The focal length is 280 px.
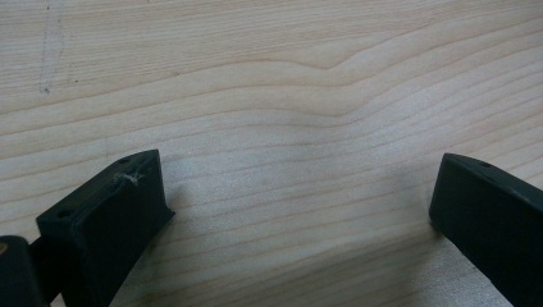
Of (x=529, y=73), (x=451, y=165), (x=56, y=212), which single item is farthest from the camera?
(x=529, y=73)

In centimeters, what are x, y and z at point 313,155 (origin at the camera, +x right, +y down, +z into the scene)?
(1.6, 0.1, 10.7)

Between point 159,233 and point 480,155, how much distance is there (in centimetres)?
12.3

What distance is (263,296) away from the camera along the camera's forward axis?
8.7 centimetres

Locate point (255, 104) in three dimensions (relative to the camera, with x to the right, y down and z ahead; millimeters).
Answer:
(-7, -21, 117)

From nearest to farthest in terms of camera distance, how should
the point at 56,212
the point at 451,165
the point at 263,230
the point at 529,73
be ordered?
1. the point at 56,212
2. the point at 451,165
3. the point at 263,230
4. the point at 529,73

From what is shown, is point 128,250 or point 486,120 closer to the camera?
point 128,250

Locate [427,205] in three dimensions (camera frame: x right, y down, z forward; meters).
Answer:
(0.055, 0.018, 0.098)

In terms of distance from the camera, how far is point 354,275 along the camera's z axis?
89 mm

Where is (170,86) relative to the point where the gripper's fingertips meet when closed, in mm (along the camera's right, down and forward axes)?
(-53, -37, 7)

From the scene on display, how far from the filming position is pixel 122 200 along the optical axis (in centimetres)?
6.5

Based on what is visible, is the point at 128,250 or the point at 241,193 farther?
the point at 241,193

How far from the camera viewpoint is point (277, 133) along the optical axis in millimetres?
111

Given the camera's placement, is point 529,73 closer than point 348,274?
No

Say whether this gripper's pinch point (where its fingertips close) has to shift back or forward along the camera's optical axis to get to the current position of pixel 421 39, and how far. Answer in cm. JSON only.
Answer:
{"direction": "forward", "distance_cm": 1.9}

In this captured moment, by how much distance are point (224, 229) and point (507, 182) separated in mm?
79

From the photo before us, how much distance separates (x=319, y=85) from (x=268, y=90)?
2.2cm

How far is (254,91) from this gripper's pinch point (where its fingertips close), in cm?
3.9

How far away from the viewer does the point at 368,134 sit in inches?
4.35

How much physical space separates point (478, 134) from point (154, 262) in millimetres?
130

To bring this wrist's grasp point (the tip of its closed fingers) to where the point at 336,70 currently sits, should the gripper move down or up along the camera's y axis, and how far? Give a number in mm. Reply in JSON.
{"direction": "up", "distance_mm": 44}

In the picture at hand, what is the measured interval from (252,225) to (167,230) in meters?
0.029

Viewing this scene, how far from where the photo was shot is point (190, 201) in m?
0.099

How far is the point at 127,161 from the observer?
0.250ft

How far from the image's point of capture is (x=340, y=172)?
104mm

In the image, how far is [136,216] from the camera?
0.231 feet

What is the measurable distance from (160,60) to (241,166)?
0.065m
